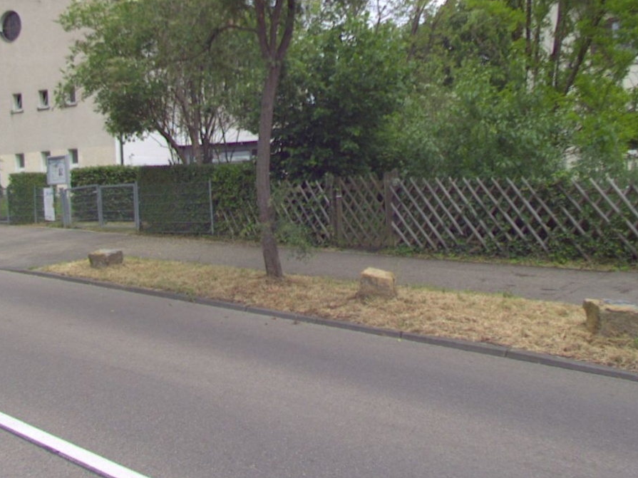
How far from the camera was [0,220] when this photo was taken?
20.9 meters

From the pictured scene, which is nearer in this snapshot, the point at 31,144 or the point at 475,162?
the point at 475,162

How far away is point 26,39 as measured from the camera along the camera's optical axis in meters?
32.4

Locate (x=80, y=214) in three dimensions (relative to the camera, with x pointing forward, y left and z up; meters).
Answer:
(20.95, 7.20, 0.71)

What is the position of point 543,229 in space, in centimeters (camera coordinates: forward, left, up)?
(1046, -314, 16)

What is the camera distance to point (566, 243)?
10.0 m

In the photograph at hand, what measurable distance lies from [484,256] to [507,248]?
36 centimetres

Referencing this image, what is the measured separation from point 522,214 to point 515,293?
8.57ft

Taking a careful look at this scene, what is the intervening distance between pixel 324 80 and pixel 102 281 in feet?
17.0

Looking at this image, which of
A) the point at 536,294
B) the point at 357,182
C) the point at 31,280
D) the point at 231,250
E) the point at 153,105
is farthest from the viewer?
the point at 153,105

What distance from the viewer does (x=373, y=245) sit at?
474 inches

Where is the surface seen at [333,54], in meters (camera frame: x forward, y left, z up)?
(12.36, -0.24, 3.15)

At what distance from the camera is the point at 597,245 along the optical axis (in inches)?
386

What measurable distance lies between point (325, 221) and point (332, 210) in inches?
9.9

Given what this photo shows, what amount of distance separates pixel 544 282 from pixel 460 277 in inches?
41.8

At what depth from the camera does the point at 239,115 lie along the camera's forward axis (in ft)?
46.8

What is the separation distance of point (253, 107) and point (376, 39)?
11.7 ft

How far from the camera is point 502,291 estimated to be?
8.56 metres

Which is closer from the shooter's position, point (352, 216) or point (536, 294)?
point (536, 294)

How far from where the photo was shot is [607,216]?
970 cm

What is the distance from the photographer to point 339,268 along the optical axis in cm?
1049

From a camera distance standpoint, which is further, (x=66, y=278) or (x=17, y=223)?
(x=17, y=223)

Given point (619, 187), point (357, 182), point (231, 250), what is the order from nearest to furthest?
point (619, 187), point (357, 182), point (231, 250)
